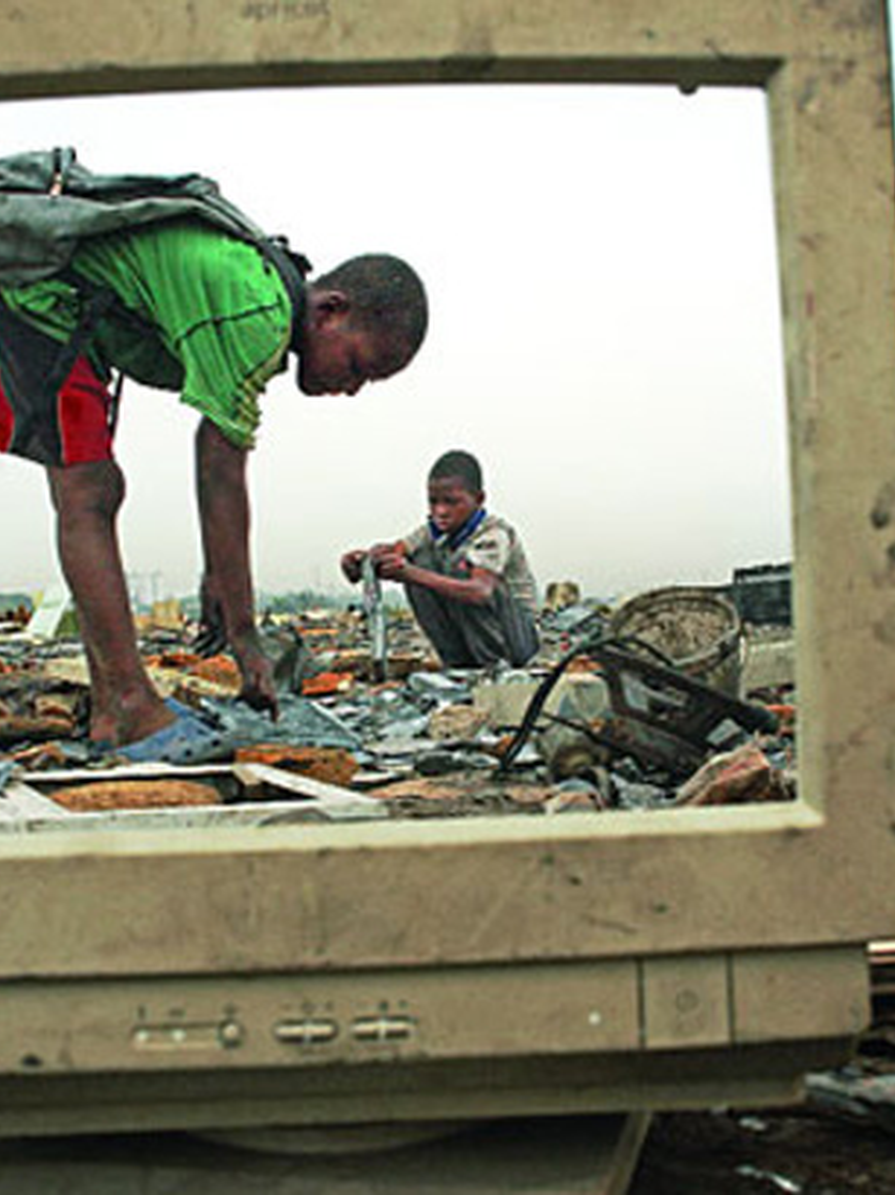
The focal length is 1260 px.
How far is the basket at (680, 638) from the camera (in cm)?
283.4
